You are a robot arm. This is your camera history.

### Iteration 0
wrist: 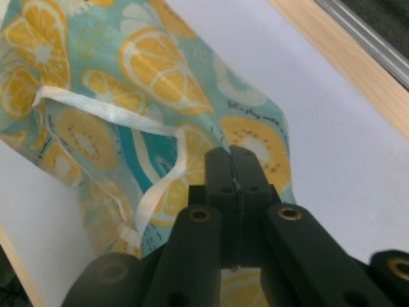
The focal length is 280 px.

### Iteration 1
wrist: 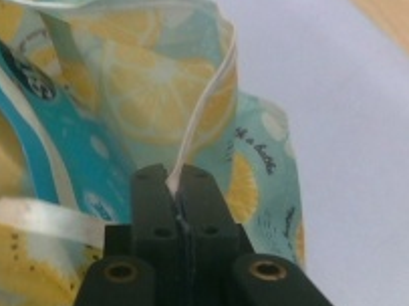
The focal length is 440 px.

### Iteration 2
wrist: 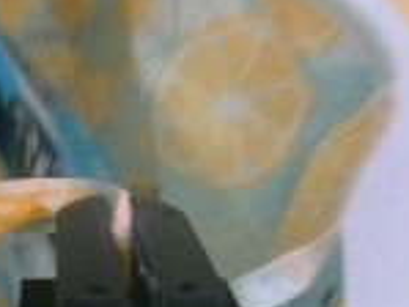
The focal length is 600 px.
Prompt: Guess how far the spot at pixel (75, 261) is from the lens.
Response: Approximately 85 mm

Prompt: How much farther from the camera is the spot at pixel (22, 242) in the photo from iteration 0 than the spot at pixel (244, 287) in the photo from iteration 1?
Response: 294 mm

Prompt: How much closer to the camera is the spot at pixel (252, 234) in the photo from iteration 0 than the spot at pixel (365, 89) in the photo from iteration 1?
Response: 313 mm

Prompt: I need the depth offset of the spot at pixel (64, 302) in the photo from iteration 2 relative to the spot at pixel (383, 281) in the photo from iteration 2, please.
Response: Approximately -319 mm

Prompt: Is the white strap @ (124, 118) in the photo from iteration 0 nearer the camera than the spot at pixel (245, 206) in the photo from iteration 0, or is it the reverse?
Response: The spot at pixel (245, 206) in the photo from iteration 0

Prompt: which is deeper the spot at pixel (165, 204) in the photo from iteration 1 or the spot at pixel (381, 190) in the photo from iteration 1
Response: The spot at pixel (381, 190) in the photo from iteration 1

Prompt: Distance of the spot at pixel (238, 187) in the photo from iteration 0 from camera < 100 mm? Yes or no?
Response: Yes

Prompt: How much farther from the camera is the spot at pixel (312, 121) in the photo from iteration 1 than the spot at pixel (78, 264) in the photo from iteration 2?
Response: 298 mm

